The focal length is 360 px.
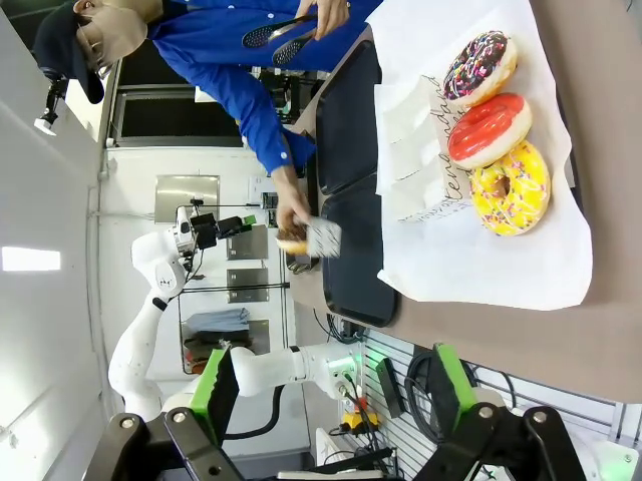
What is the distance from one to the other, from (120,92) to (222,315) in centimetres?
331.0

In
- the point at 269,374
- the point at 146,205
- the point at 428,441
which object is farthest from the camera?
the point at 146,205

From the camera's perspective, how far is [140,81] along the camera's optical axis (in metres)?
4.103

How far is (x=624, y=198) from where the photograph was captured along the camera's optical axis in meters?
0.216

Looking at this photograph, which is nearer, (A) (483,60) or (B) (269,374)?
(A) (483,60)

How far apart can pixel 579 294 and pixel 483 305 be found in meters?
0.161

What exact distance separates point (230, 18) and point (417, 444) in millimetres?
1045

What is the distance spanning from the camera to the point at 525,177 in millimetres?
282

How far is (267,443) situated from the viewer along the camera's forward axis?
4.485 meters

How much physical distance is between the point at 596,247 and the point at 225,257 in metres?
4.593

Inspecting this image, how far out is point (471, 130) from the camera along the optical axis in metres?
0.305

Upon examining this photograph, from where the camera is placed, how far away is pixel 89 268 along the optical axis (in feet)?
11.998

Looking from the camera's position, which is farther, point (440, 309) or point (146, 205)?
point (146, 205)

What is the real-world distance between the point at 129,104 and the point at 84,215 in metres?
1.632

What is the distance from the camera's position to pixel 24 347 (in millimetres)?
2237

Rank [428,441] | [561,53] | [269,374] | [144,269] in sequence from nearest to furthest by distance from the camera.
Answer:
[561,53]
[428,441]
[144,269]
[269,374]

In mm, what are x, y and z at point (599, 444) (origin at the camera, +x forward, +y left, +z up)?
(316, -358, -254)

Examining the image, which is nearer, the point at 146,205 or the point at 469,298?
the point at 469,298

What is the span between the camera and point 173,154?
14.239ft

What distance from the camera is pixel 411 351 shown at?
2.644ft

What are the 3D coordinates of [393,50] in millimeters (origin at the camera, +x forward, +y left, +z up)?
(487, -109, 298)

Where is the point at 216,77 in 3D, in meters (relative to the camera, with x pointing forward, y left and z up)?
(0.761, 0.247, 0.397)

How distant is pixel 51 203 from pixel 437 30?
372.1 cm
